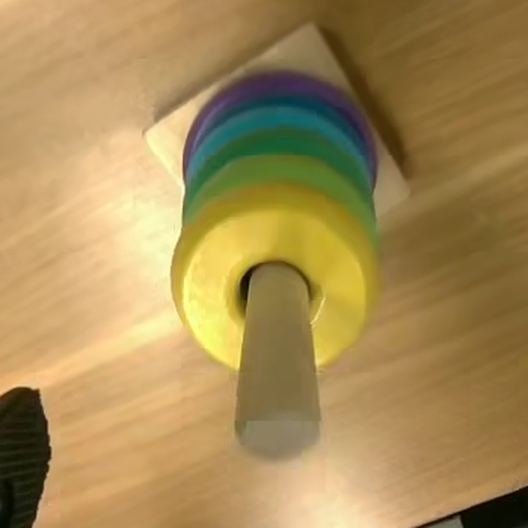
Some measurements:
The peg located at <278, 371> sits 3.9in from the camera.
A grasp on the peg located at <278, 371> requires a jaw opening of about 0.5in.
